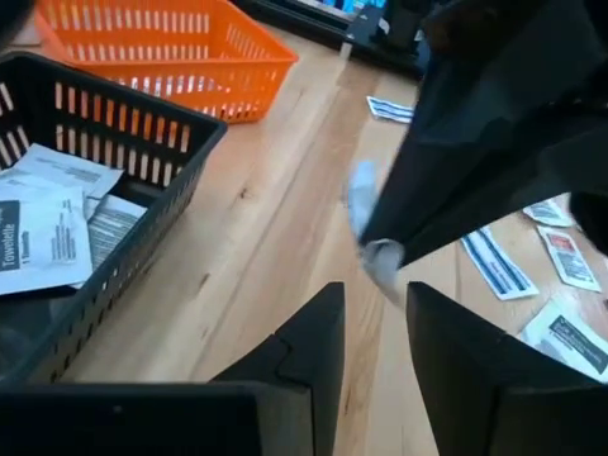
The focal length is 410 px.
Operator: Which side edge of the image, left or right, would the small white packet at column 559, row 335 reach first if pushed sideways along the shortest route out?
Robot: Right
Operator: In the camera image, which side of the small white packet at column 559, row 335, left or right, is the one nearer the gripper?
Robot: Left
